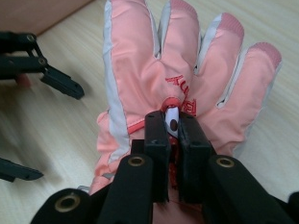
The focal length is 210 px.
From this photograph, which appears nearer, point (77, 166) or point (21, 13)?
point (77, 166)

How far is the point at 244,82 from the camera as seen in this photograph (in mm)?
113

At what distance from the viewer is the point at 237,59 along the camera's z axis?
125mm

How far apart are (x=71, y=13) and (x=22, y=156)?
19.5cm

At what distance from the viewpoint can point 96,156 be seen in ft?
0.636

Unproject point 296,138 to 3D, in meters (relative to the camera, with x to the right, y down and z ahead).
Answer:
(0.127, 0.023, 0.181)

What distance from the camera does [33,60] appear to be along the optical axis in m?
0.186

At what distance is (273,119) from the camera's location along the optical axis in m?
0.190

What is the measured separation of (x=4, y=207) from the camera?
18.6 cm

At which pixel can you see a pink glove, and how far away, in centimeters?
(170,79), 10.2 centimeters

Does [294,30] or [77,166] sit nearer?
[77,166]

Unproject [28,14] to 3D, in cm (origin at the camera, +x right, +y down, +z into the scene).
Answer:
(-14.5, -11.6, 24.6)

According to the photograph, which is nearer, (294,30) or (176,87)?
(176,87)

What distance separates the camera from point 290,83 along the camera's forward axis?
203 millimetres

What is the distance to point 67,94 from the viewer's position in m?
0.208

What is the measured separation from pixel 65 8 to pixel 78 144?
186 millimetres

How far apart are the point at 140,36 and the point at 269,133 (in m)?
0.146

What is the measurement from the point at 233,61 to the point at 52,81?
6.24 inches
